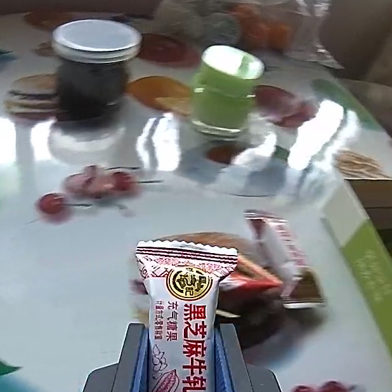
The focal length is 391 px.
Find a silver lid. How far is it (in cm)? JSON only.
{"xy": [96, 38], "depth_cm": 28.1}
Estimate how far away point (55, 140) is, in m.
0.280
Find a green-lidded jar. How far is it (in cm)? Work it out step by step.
Position in the image: (224, 90)
Endpoints: (191, 83), (254, 100)
Apparent size = √((254 − 191)² + (100 − 83)²) = 65 px
Real size ≈ 5.3 cm
Depth = focal length × real size / apparent size = 391 × 5.3 / 65 = 31.9 cm
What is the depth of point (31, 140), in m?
0.276
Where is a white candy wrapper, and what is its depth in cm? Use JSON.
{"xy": [185, 344], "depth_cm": 11.2}
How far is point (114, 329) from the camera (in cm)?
20.0
